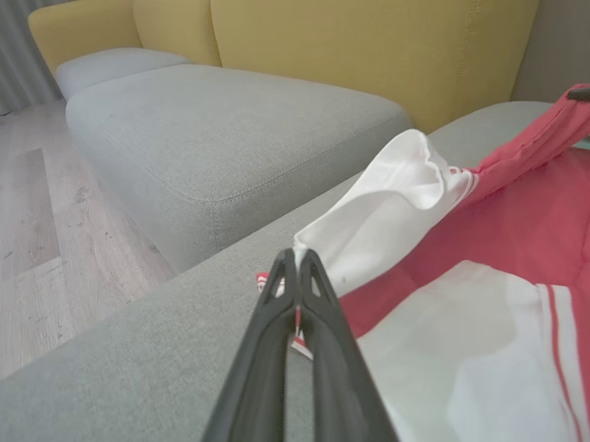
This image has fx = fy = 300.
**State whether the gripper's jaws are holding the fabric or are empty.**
Holding the fabric

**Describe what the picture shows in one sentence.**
A gripper is pinching a piece of red and white fabric lying on a grey sofa with yellow back cushions, with a light wooden-look floor to the left.

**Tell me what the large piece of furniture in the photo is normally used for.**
It is normally used for sitting or lounging on.

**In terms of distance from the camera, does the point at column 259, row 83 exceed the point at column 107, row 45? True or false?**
False.

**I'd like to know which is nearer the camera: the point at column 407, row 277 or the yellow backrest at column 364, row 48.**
The point at column 407, row 277.

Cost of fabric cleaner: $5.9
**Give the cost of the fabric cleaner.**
$5.9

